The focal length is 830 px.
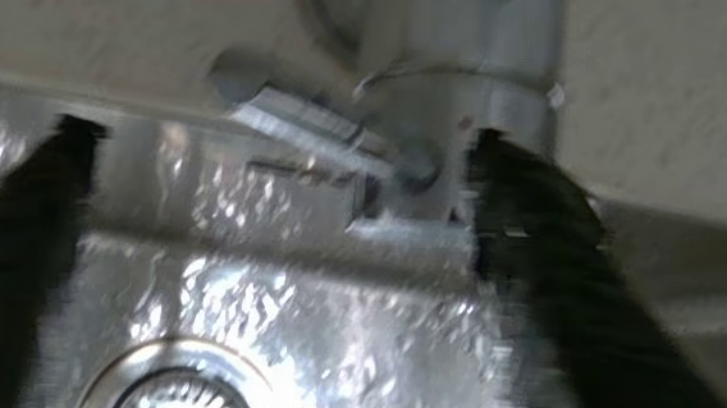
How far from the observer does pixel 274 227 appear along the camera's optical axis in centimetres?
43.1

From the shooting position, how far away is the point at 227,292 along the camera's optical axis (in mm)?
437

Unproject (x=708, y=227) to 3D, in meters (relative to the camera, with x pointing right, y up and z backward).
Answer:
(0.114, -0.008, -0.316)

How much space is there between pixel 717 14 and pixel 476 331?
0.233 m

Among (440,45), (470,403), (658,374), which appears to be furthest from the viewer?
(470,403)

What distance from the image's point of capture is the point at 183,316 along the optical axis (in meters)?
0.428

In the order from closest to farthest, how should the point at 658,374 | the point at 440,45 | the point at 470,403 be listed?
the point at 658,374 < the point at 440,45 < the point at 470,403

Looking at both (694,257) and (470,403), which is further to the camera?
(470,403)

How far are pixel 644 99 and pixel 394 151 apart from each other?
0.482 ft

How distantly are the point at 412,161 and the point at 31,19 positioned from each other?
0.400ft

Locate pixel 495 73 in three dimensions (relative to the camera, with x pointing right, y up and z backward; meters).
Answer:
(0.026, 0.026, -0.181)

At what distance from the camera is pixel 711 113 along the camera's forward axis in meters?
0.304

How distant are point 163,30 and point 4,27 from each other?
4.5 cm

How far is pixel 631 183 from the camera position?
0.293 m

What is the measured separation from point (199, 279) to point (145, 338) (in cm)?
4.1

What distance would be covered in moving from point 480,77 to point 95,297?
29.2 cm

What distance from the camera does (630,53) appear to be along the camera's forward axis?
29.4cm

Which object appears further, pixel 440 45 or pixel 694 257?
pixel 694 257

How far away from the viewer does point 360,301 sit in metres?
0.463

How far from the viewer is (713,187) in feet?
0.995

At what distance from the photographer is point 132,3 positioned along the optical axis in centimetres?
23.6

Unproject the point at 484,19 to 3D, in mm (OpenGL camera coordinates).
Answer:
(23, 37, -179)
